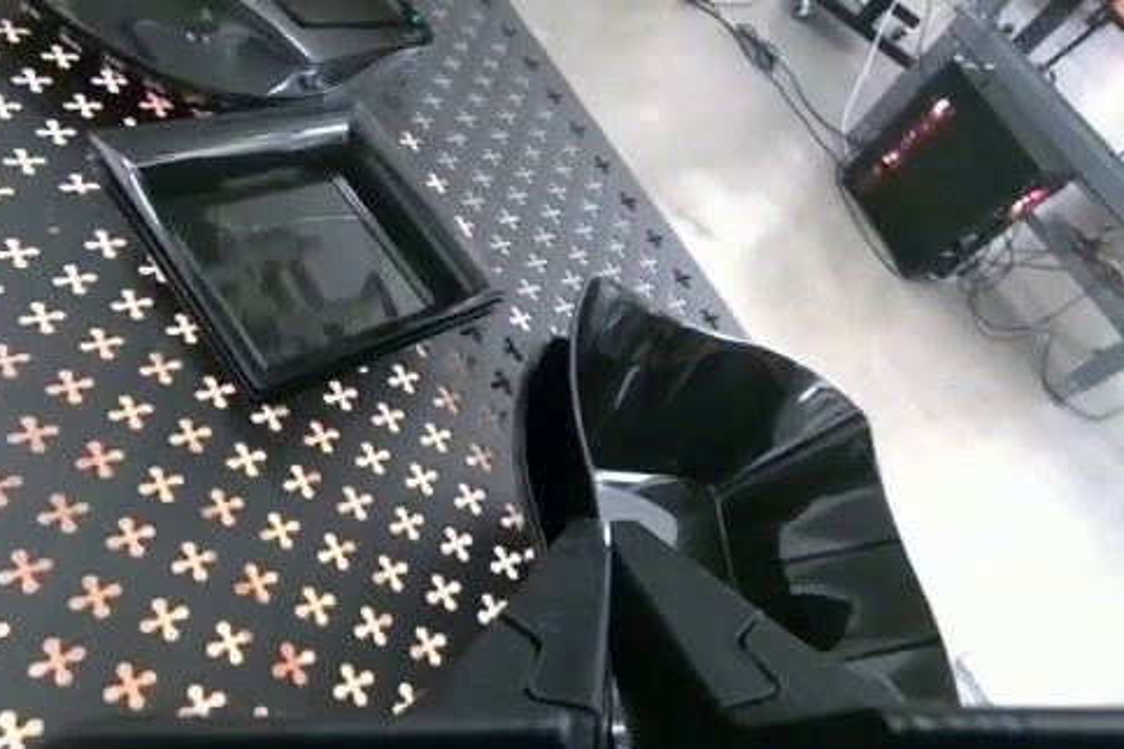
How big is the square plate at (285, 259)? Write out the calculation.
True span ≈ 6.4 cm
Opposite edges: (219, 116), (377, 355)
Span in pixels = √((377 − 219)² + (355 − 116)²) = 287 px
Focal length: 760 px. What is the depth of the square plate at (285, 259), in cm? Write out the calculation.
Distance = focal length × true span ÷ span in pixels = 760 × 6.4 ÷ 287 = 16.9 cm
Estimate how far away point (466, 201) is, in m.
0.213
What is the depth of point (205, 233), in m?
0.159
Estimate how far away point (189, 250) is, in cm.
15.4
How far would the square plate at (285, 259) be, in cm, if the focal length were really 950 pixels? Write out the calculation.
Distance = focal length × true span ÷ span in pixels = 950 × 6.4 ÷ 287 = 21.2 cm
